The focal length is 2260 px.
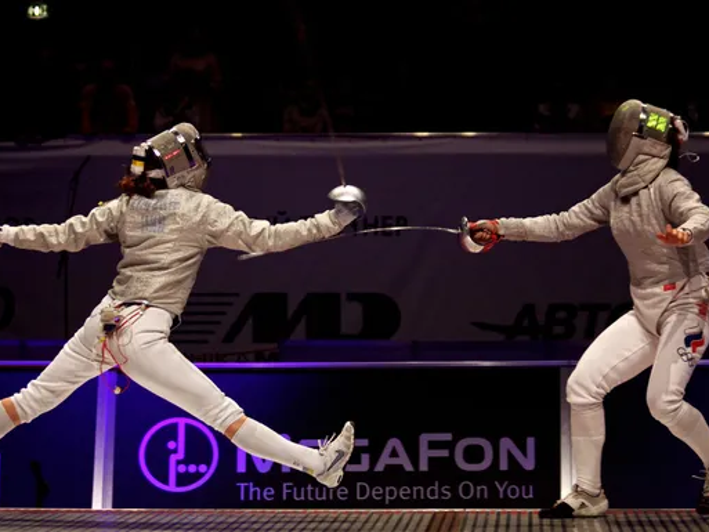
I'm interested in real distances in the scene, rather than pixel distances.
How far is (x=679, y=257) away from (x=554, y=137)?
4460 millimetres

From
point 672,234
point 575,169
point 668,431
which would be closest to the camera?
point 672,234

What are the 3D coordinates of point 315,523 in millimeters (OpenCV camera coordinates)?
(-132, 878, 7703)

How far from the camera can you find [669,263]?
7683 mm

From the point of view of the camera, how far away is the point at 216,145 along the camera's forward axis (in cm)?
1223

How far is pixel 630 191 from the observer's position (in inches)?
307

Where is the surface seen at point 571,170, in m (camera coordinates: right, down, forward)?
(1.18, -0.52, 12.24)

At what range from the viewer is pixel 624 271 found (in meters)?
12.3

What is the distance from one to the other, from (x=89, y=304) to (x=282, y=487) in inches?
149

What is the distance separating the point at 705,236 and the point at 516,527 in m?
1.16

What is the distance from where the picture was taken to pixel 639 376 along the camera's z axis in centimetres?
908

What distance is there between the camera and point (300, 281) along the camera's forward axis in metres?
12.6

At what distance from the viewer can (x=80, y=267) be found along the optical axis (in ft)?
41.6

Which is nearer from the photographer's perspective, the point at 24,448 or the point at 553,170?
the point at 24,448

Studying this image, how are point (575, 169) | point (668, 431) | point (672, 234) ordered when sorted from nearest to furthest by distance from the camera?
point (672, 234) → point (668, 431) → point (575, 169)

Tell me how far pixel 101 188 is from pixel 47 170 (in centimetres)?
33

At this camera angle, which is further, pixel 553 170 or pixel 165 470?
pixel 553 170

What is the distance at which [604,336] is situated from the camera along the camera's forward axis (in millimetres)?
7964

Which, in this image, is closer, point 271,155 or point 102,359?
point 102,359

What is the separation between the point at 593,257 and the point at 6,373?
13.4ft

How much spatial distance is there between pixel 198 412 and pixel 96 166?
5.13m

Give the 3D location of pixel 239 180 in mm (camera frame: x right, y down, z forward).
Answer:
(-631, -472, 12415)

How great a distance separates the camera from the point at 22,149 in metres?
12.5
